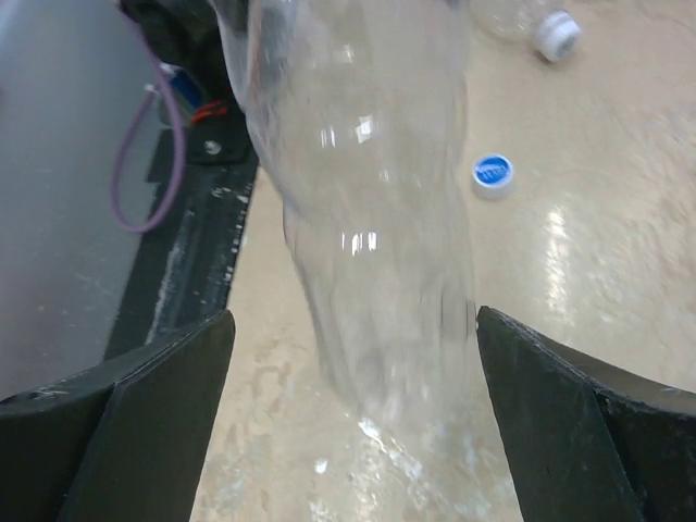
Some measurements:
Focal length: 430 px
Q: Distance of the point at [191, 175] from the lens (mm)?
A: It's 428 millimetres away.
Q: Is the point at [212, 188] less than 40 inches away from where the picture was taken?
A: yes
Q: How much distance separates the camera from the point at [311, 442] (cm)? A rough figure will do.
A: Approximately 31 centimetres.
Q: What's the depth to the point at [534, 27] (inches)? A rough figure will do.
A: Estimated at 14 inches.
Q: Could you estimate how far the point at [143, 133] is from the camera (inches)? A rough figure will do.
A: The depth is 19 inches.
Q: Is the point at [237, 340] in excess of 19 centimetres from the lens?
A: yes
